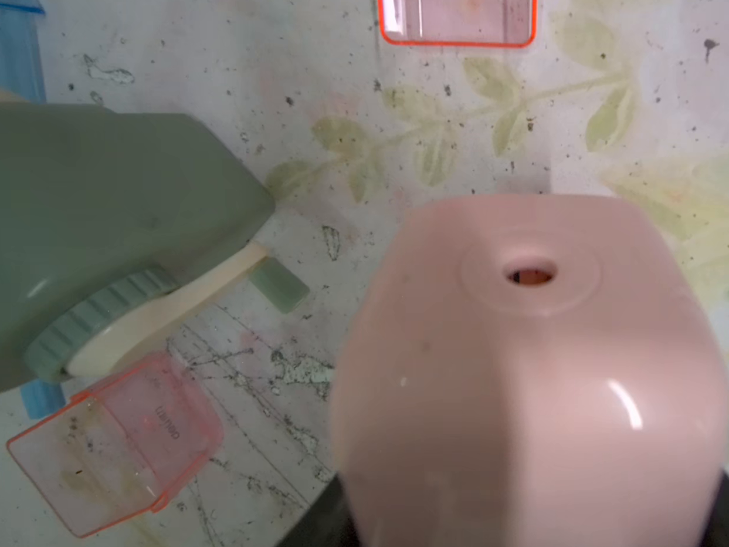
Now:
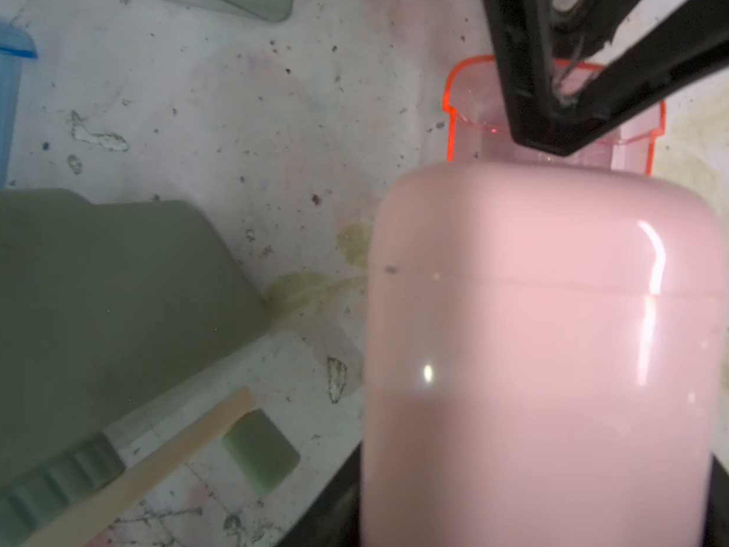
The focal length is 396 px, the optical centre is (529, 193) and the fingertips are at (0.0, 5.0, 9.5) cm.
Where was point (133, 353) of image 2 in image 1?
[169, 207]
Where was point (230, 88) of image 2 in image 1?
[202, 16]
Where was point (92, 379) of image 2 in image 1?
[144, 220]
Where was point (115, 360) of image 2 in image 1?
[158, 211]
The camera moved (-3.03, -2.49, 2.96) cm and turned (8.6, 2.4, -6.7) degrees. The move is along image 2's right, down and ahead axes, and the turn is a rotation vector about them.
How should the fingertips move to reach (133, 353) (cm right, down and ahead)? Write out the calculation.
Same point in image 1: (169, 207)
Lens distortion: small
Without the rotation = (169, 207) rotated by (-8.6, -2.4, 6.7) degrees = (131, 223)
Disparity in y = 223 - 353 = -130 px
Pixels from centre = 223 - 193 = 30 px
Depth = (focal length * move down - pixels from centre * move ahead) / disparity = (396 * (-2.49) - 30 * 2.96) / (-130) = (-986.04 - 88.8) / (-130) = -1074.84 / (-130) = 8.3 cm
Right of the camera ~ -8.4 cm
Down from the camera ~ 3.1 cm
Offset = (right, down, depth) - fingertips = (-8.4, 3.1, 8.3) - (0.0, 5.0, 9.5) = (-8.4, -1.9, -1.2) cm
Between the fingers? no
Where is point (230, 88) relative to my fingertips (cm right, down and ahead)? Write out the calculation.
Same point in image 1: (202, 16)
Lens distortion: small, but non-square pixels can throw off triangulation
Depth by eye ~ 13.3 cm
Right of the camera ~ -10.0 cm
Down from the camera ~ -3.3 cm
Offset = (right, down, depth) - fingertips = (-10.0, -3.3, 13.3) - (0.0, 5.0, 9.5) = (-10.0, -8.3, 3.8) cm
Between the fingers? no
